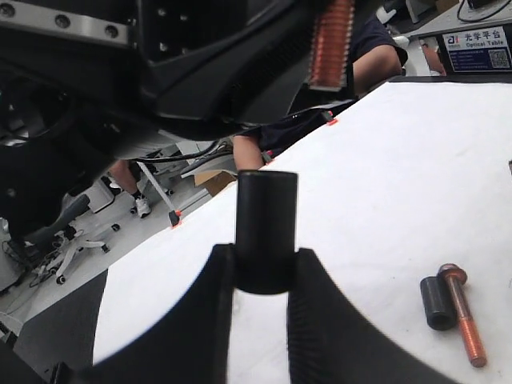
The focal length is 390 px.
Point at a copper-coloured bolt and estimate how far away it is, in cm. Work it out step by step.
Position in the image: (456, 278)
Opposite edges: (448, 264), (485, 364)
Size in the image = sqrt((485 - 448)^2 + (364 - 264)^2) = 107 px
Actual size: about 7.2 cm
Depth = focal length * actual size / size in the image = 390 * 7.2 / 107 = 26.2 cm
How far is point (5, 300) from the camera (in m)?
3.75
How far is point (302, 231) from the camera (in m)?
0.46
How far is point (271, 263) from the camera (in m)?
0.12
